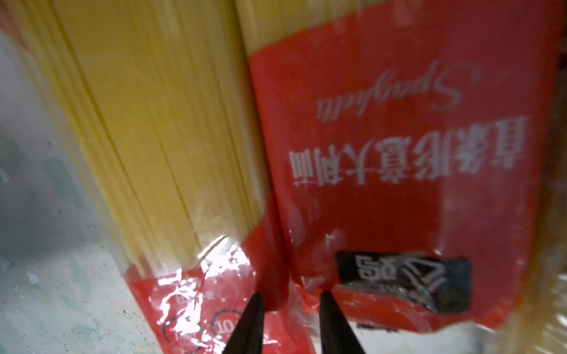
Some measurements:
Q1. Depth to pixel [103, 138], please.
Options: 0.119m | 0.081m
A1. 0.081m

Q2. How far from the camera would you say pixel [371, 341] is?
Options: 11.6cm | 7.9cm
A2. 11.6cm

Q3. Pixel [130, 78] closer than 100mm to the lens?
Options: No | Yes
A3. Yes

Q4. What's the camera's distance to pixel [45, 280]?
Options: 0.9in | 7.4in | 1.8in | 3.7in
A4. 7.4in

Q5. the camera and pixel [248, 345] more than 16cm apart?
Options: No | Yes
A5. No

